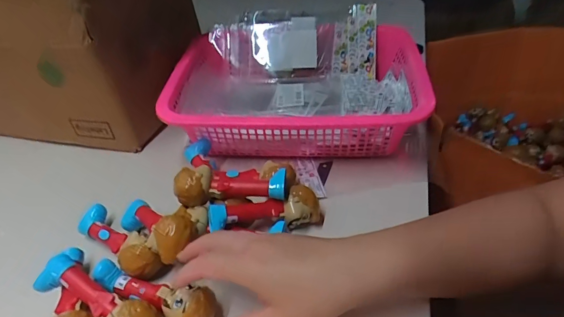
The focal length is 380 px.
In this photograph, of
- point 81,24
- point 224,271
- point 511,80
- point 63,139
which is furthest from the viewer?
point 511,80

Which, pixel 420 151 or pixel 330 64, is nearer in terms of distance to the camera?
pixel 420 151

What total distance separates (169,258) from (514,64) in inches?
42.18

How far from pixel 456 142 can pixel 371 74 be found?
19.5 cm

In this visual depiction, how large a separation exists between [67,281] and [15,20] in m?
0.327

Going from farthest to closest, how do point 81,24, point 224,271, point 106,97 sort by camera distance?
point 106,97, point 81,24, point 224,271

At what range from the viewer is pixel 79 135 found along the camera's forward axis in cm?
57.1

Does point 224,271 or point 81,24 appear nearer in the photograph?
point 224,271

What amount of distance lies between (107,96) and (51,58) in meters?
0.080

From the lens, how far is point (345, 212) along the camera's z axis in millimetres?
490

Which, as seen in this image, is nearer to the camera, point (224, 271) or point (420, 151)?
point (224, 271)

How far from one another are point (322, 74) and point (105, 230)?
390mm

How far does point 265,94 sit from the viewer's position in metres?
0.613

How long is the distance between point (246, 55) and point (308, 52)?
104 millimetres

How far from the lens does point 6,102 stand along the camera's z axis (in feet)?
1.842

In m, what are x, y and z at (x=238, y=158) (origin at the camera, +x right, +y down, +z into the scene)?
(-0.062, 0.000, 0.542)

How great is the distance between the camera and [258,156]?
1.748ft

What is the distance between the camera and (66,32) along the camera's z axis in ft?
1.492

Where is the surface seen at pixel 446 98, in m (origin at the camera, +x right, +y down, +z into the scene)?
(0.479, -0.174, 1.105)

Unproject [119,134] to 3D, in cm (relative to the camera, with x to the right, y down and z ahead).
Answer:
(-23.6, -3.5, 55.3)

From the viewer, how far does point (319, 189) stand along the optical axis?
483 mm

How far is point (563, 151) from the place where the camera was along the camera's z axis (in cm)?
102.0

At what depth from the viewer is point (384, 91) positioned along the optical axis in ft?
1.899
